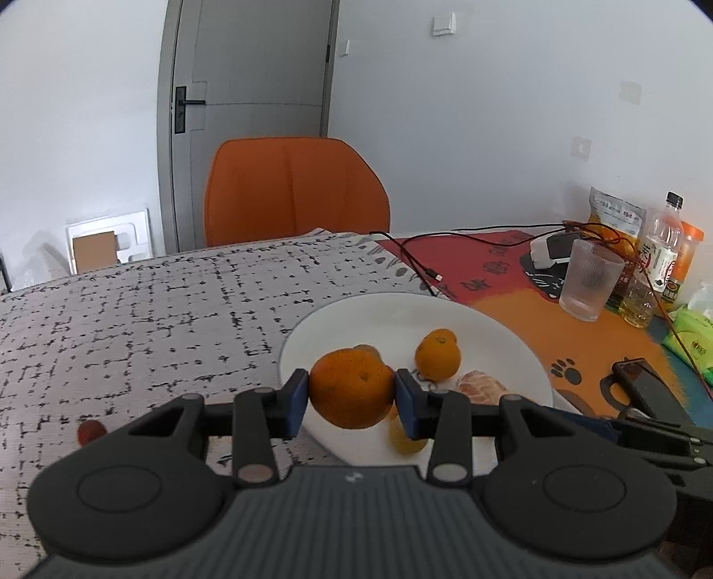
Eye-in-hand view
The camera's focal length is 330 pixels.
- Is it the spot at (268, 69) or the spot at (124, 477) that's closer to the camera?
- The spot at (124, 477).
- Depth ordering question: the spot at (171, 415) in front of the spot at (555, 374) relative to the camera? Return a boolean.
- True
- how far past the spot at (485, 565) is the spot at (385, 422), depth-wise
- About 18.9 cm.
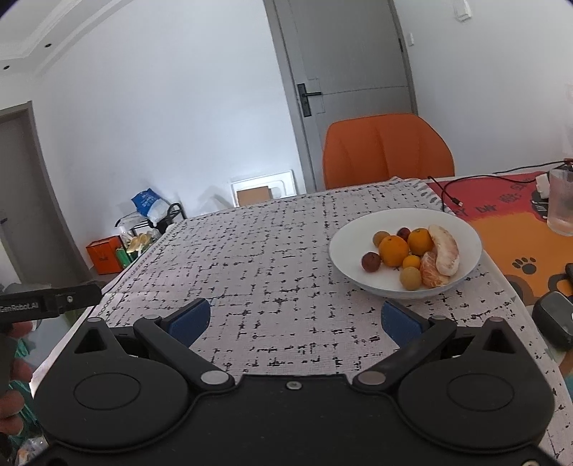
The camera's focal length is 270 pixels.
- Is it the spot at (197, 189) or the spot at (521, 250) that's closer to the camera?
- The spot at (521, 250).
- Depth ordering question: the spot at (73, 195) in front of the spot at (472, 72) relative to the camera? Return a boolean.
- False
